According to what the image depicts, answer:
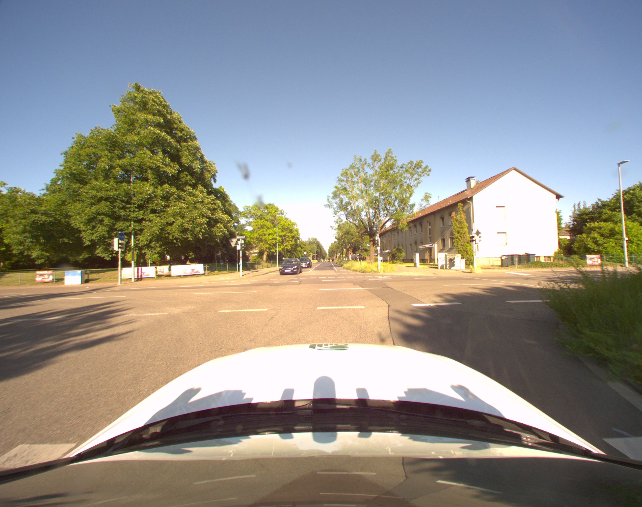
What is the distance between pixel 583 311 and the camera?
3.89 meters

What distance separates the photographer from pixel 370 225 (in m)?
26.7

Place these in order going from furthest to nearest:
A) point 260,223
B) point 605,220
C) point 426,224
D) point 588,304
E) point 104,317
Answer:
point 260,223
point 426,224
point 605,220
point 104,317
point 588,304

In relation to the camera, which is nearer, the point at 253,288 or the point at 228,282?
the point at 253,288

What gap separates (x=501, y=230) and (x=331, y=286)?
22.7 m

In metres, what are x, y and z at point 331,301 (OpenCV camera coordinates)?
(0.19, 1.63, 8.00)

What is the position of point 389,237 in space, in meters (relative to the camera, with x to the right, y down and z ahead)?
(13.80, -3.06, 51.34)

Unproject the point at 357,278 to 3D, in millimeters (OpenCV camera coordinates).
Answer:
(2120, 1714, 15952)

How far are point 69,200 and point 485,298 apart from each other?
2715 centimetres

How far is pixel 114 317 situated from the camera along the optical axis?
263 inches

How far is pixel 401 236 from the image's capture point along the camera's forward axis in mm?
45635

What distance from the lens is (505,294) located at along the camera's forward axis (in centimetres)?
861

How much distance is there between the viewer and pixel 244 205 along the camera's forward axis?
1661 inches

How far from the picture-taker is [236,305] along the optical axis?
25.7 ft

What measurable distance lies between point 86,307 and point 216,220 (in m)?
13.8

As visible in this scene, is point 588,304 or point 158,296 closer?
point 588,304

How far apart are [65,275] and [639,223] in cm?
5346

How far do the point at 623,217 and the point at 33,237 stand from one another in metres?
45.1

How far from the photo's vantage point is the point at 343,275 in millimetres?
18552

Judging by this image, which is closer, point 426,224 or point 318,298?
point 318,298

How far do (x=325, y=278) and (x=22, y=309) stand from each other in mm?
13140

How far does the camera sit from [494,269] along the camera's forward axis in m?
19.5

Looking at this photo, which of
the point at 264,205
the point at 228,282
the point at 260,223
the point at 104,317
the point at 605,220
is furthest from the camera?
the point at 264,205
